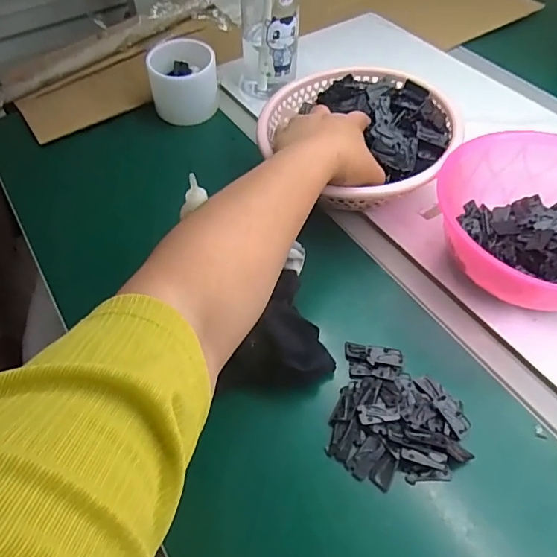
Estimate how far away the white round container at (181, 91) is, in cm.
63.6
